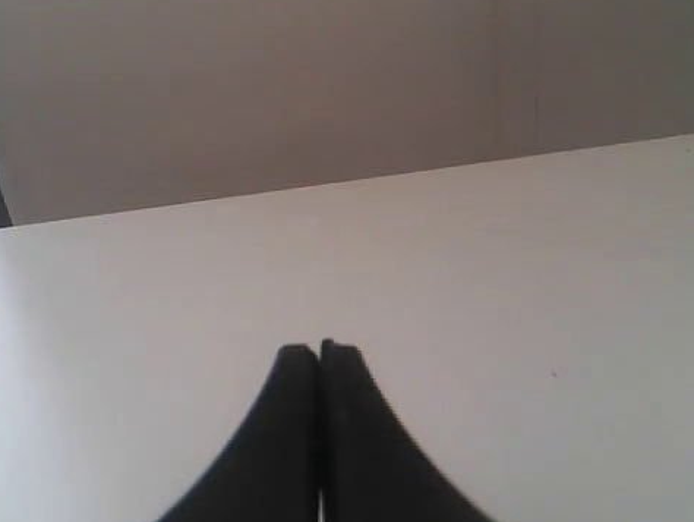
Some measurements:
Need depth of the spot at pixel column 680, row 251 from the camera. 0.547 m.
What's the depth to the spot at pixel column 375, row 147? 0.819 m.
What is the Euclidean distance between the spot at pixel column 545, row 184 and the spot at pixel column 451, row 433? 0.358 m.
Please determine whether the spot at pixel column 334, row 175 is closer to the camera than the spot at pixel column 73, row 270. Nope.
